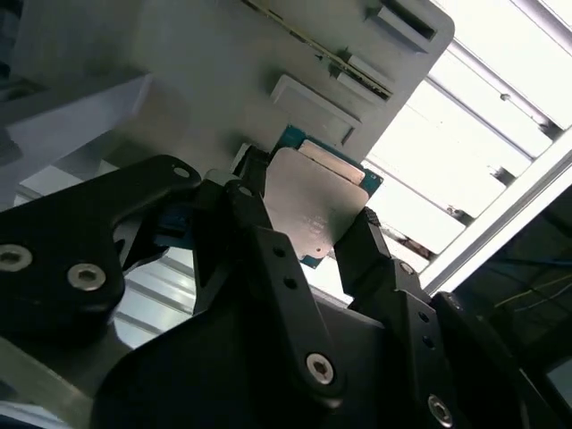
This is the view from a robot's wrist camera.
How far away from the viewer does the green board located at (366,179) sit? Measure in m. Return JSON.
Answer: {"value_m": 0.143}
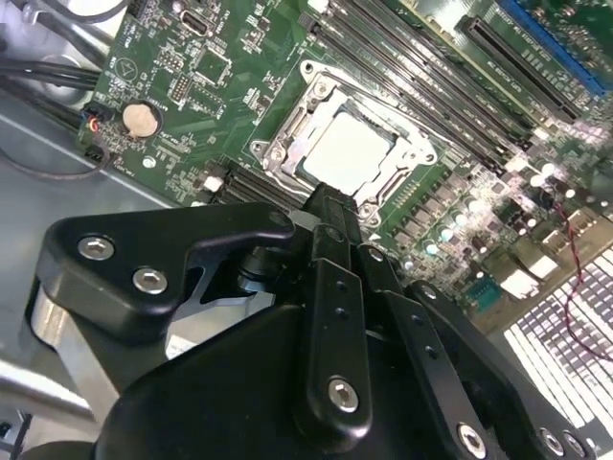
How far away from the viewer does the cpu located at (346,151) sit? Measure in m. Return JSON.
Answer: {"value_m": 0.233}
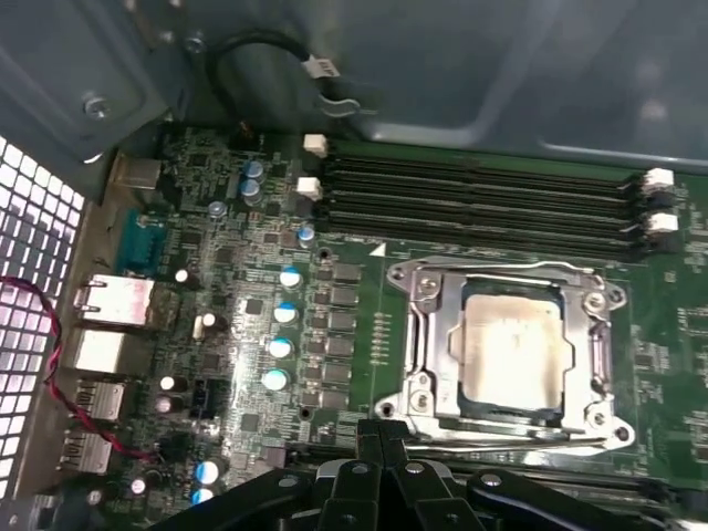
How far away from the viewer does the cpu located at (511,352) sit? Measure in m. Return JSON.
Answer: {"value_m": 0.175}
